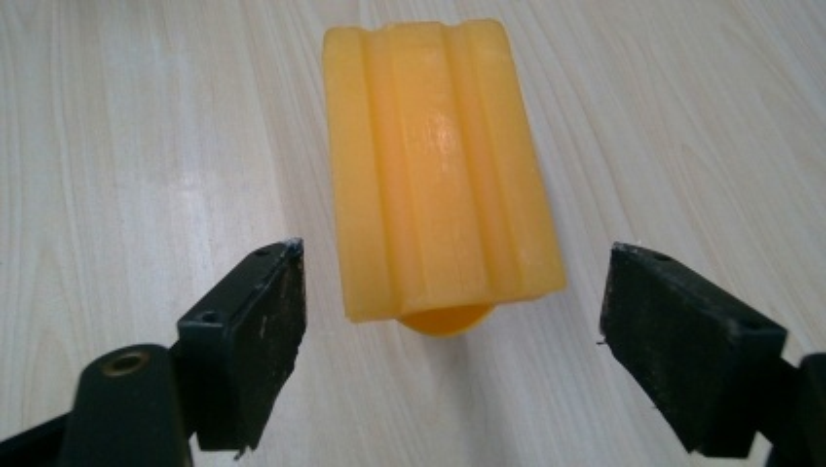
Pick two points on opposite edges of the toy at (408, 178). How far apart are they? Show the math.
Real span ≈ 6.9 cm
Endpoints: (334, 185), (538, 168)
Span in the image = √((538 - 334)² + (185 - 168)²) = 205 px
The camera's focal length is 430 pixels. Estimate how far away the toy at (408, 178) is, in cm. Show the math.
Depth = focal length × real span / span in the image = 430 × 6.9 / 205 = 14.5 cm
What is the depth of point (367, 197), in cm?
13.8
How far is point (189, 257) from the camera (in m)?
0.217
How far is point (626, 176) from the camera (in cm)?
24.3
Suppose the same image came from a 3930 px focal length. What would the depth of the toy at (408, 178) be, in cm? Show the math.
Depth = focal length × real span / span in the image = 3930 × 6.9 / 205 = 132.3 cm
